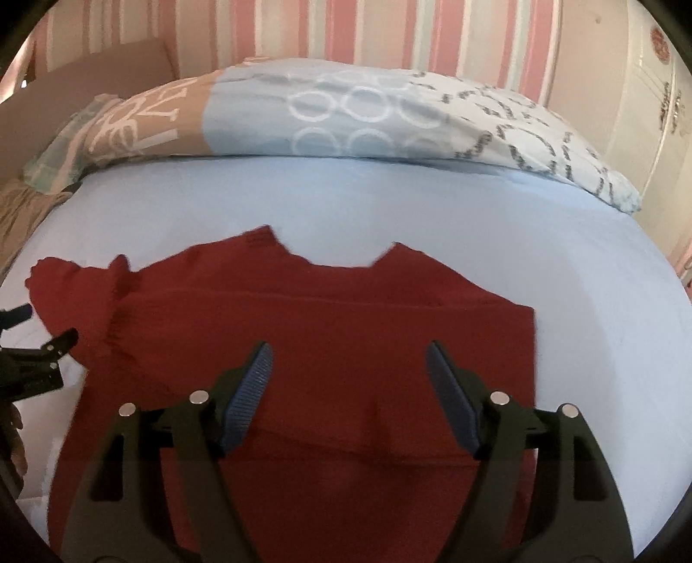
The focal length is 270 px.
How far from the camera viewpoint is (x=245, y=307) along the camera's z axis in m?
0.222

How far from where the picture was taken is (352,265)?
27.3 centimetres

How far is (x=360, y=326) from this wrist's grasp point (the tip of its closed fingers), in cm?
8.5

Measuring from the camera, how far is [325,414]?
0.165m

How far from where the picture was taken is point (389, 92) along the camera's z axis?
411mm

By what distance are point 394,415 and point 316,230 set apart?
22.0 cm

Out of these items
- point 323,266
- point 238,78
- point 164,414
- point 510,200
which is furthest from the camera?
point 238,78

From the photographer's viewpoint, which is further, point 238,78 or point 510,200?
point 238,78

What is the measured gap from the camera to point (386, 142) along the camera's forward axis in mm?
431

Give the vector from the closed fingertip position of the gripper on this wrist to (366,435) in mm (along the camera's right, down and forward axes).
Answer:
(13, 68, 25)

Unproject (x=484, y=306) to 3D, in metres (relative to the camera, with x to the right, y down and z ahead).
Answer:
(0.131, 0.029, 0.228)

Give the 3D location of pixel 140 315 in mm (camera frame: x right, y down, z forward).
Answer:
(-204, 39, 205)

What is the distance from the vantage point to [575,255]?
305 millimetres

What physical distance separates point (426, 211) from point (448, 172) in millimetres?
160

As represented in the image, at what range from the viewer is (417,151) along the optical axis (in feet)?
1.429

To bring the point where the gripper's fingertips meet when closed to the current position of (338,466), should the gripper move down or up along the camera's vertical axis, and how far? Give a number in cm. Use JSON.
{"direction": "down", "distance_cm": 8.7}

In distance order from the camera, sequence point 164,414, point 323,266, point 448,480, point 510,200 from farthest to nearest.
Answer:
1. point 510,200
2. point 323,266
3. point 448,480
4. point 164,414

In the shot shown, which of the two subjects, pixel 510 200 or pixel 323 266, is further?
pixel 510 200

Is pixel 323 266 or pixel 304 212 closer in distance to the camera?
pixel 323 266

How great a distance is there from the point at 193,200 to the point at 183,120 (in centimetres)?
24.1

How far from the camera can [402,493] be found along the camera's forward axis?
128mm

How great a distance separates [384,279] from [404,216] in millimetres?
128

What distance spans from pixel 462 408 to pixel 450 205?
34.8 centimetres

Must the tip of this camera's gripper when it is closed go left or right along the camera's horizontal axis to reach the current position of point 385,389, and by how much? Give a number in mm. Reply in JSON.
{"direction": "right", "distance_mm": 27}

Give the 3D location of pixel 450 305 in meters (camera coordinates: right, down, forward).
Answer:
(0.096, 0.026, 0.230)

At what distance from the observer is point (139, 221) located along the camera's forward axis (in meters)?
0.328

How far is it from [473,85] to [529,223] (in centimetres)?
50.1
